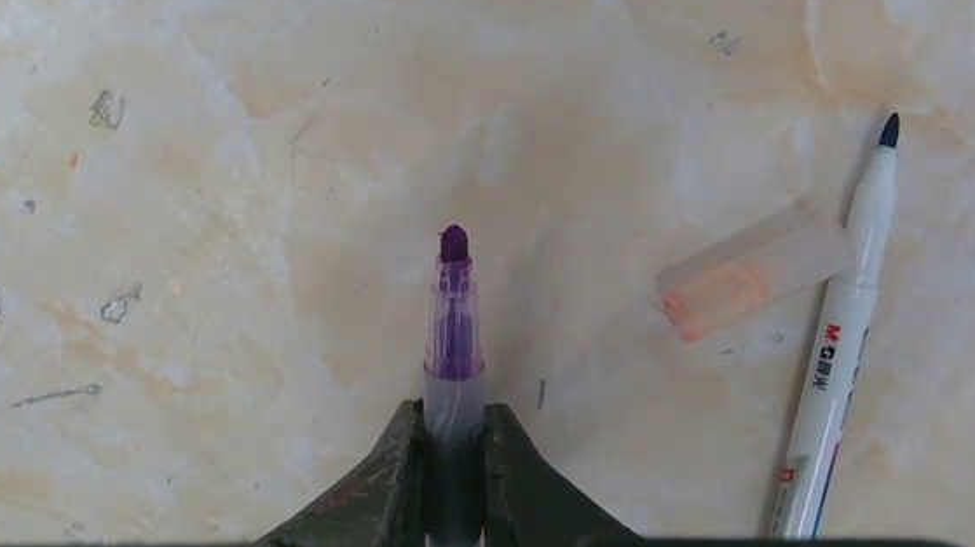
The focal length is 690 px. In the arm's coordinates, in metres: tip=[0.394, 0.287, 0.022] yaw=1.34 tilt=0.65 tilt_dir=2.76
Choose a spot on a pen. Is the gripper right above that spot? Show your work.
Pen: at (853, 290)
Spot straight below the gripper: (462, 410)
Error right in the picture ≈ 0.083 m
Error up in the picture ≈ 0.027 m
Picture right, in the arm's axes = (cos(yaw), sin(yaw)) = (cos(1.34), sin(1.34)) = (0.229, 0.973)
Picture up, in the arm's axes = (-sin(yaw), cos(yaw)) = (-0.973, 0.229)
Move = error right × picture right + error up × picture up = 0.083 × (0.229, 0.973) + 0.027 × (-0.973, 0.229) = (-0.007, 0.087) m
New position = tip + move = (0.394, 0.287) + (-0.007, 0.087) = (0.387, 0.374) m
Length of the move = √((-0.007)² + 0.087²) = 0.087 m
Lined up (within 0.02 m)? 0.087 ≥ 0.02, so no
